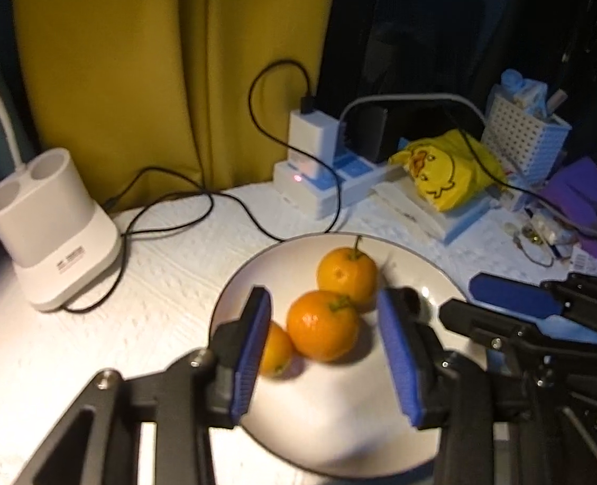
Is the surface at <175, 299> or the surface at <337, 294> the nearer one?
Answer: The surface at <337, 294> is nearer.
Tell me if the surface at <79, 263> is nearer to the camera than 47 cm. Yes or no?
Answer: Yes.
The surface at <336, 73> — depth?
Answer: Looks like 34.2 cm.
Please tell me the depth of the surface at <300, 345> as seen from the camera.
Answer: It's about 18.3 cm away.
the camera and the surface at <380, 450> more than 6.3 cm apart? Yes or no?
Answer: Yes.
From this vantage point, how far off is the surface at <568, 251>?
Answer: The camera is 28.5 cm from the surface at <568, 251>.
